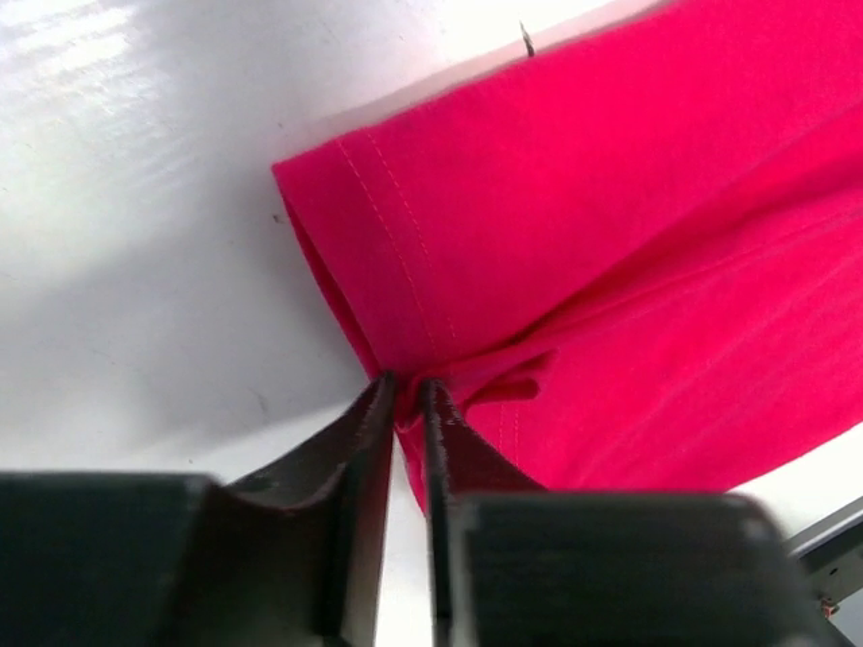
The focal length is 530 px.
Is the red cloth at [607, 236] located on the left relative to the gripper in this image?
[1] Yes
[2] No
2

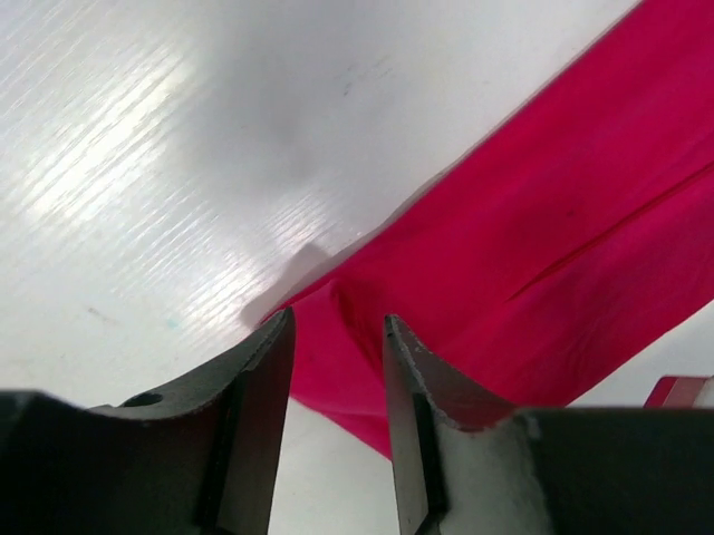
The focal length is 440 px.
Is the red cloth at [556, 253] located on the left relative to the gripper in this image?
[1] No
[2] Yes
1

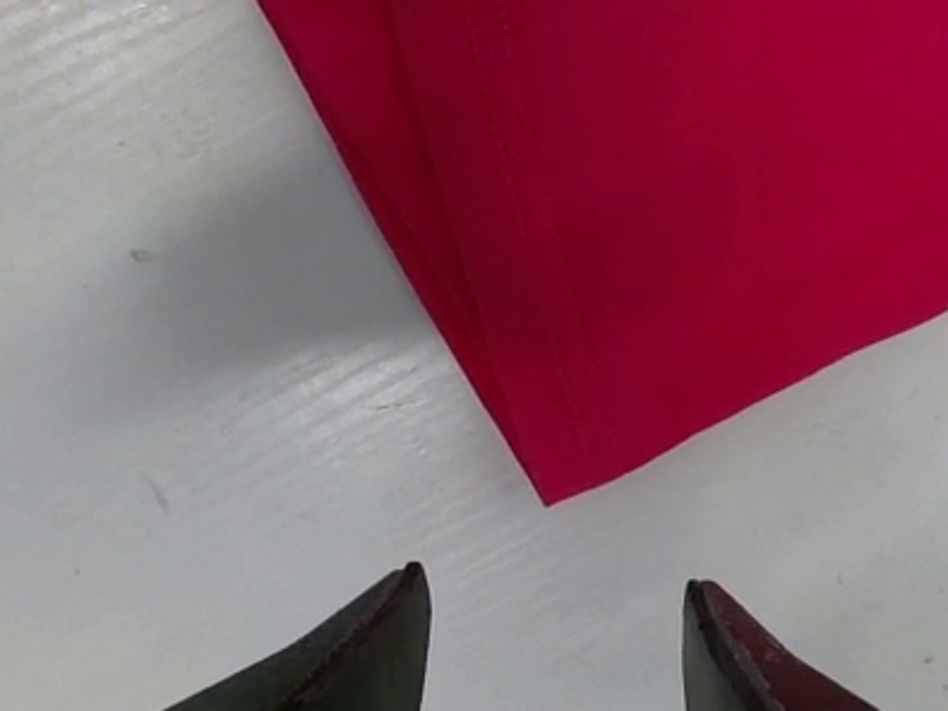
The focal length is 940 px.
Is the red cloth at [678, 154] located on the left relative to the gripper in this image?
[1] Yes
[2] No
2

